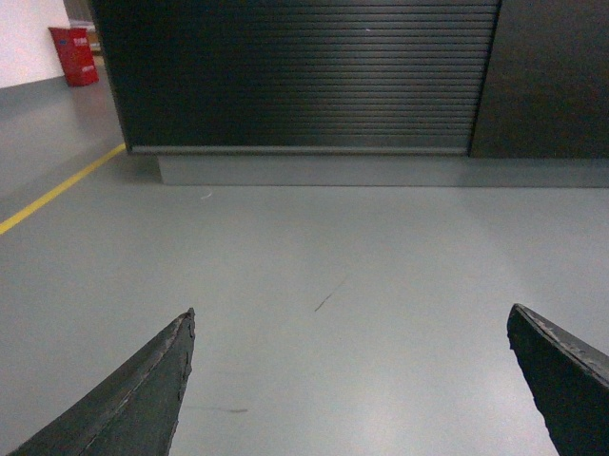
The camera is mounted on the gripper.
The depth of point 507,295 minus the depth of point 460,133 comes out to -39.3 centimetres.
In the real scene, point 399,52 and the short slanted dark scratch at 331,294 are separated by 84.9 centimetres, point to point.
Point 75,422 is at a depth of 6.6 centimetres.
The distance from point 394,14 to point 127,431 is 140.7 centimetres.
